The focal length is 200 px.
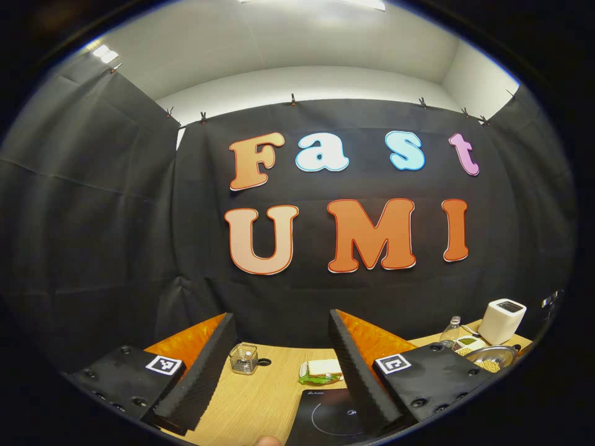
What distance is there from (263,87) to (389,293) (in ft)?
8.914

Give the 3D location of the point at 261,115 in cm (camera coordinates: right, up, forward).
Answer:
(-20.6, 75.8, 104.6)

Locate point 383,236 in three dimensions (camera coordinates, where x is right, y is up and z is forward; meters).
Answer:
(0.342, -0.060, 0.728)

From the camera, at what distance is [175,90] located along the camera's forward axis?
205.7 centimetres

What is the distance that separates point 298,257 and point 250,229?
0.253 meters

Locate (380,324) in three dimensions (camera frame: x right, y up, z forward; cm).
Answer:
(36.0, -47.5, 67.3)

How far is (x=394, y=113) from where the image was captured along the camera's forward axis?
33.75 inches

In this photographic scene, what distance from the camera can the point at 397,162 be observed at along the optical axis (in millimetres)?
784

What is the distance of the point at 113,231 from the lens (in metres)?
0.490

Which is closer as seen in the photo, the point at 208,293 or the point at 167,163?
the point at 208,293

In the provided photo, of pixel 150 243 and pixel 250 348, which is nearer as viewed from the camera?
pixel 250 348

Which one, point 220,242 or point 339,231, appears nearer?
point 339,231

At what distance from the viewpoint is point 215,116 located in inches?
44.91

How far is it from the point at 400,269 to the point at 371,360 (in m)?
0.742

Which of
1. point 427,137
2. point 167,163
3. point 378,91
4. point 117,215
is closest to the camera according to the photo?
point 117,215

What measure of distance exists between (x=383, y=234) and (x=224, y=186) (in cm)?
78.9

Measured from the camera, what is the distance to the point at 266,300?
0.769 meters

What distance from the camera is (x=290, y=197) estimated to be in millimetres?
850

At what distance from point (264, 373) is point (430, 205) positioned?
0.974m

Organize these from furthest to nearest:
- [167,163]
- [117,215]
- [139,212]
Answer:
[167,163] > [139,212] > [117,215]

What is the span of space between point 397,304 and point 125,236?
1.128 m

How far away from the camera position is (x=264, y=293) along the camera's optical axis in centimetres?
77.7

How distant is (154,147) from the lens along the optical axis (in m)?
0.793
